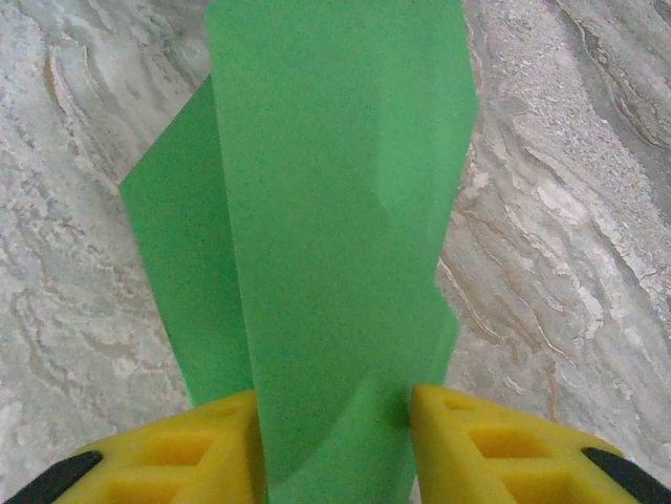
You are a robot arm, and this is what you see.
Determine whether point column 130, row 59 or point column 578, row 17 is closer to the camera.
point column 130, row 59
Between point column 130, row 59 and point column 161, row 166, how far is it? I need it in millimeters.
46 millimetres
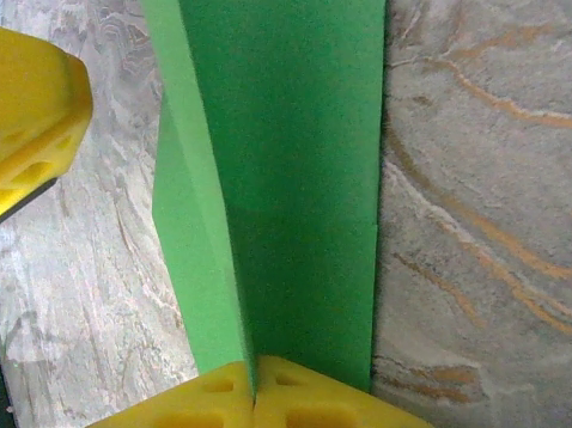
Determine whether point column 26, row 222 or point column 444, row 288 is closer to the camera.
point column 444, row 288
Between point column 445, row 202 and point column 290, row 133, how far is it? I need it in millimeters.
34 millimetres
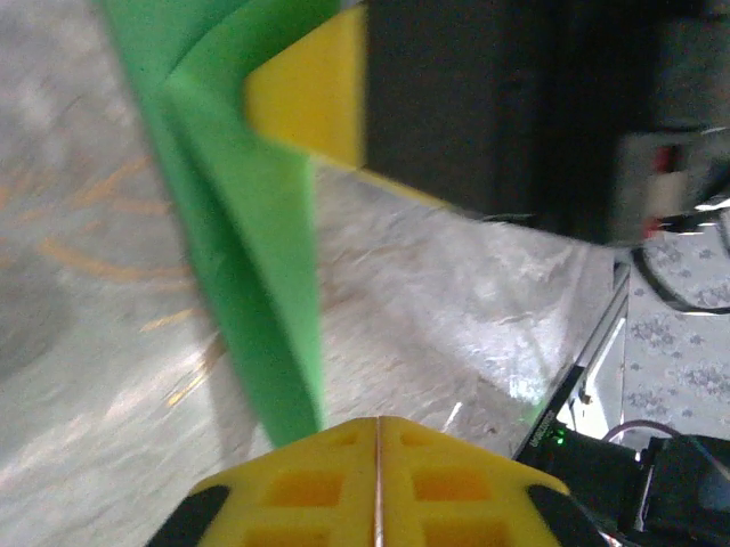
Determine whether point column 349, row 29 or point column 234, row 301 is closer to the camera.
point column 349, row 29
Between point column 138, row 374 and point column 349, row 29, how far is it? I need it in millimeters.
96 millimetres
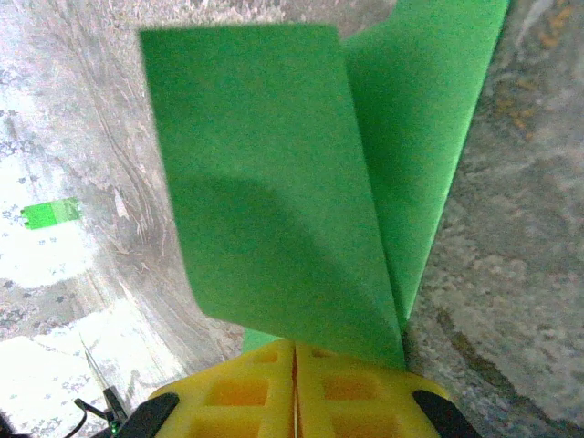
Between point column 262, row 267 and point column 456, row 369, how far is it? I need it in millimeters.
38 millimetres
